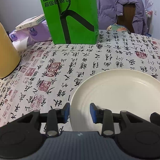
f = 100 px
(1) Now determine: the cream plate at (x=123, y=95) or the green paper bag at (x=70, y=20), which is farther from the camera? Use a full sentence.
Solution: Between the cream plate at (x=123, y=95) and the green paper bag at (x=70, y=20), the one lying at greater depth is the green paper bag.
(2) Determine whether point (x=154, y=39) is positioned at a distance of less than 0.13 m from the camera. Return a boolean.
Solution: false
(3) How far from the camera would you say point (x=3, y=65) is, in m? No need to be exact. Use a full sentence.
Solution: Along the camera's viewing axis, point (x=3, y=65) is 0.27 m out.
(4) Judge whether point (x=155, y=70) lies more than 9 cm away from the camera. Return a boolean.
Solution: true
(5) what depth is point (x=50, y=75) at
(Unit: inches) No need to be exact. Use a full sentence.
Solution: Seen from the camera, point (x=50, y=75) lies at a depth of 10 in.
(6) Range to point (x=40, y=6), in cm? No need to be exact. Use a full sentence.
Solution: Point (x=40, y=6) has a depth from the camera of 192 cm.
